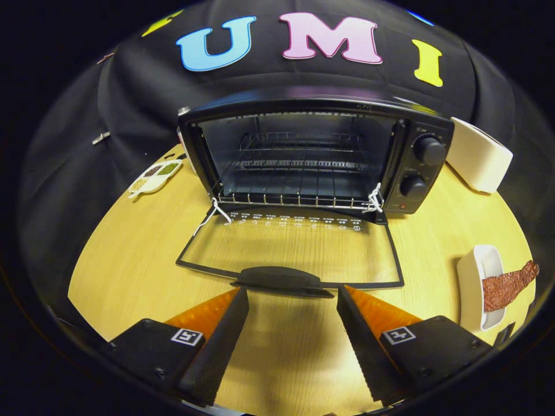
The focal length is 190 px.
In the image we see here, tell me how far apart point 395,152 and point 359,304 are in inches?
7.50

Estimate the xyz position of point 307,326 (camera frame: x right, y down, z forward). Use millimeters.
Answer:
(30, 149, 167)

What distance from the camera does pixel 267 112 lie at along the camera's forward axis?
0.174 m

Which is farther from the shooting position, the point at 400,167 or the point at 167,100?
the point at 167,100

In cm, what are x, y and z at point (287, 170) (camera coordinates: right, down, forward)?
(1.7, -8.1, 34.5)

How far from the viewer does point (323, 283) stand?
202 mm

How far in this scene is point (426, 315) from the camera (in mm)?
137

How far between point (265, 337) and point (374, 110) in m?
0.299

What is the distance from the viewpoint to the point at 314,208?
279 mm

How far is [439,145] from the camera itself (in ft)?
0.468

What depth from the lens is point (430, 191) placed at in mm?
312

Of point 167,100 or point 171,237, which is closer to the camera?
point 171,237

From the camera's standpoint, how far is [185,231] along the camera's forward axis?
304mm

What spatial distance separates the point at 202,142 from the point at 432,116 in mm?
285

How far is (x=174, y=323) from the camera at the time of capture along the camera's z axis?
0.078 meters

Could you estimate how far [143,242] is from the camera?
0.301 meters

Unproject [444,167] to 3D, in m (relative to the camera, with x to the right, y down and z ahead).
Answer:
(0.486, -0.148, 0.383)

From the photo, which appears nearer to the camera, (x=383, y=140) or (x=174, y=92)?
(x=383, y=140)

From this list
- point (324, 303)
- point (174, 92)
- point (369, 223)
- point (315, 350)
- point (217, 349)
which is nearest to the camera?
point (217, 349)

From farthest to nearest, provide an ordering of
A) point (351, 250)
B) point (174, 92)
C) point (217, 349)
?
point (174, 92) → point (351, 250) → point (217, 349)

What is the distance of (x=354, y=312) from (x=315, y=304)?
10.8cm

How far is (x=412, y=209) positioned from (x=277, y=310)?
252mm

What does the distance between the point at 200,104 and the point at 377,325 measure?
2.772 feet
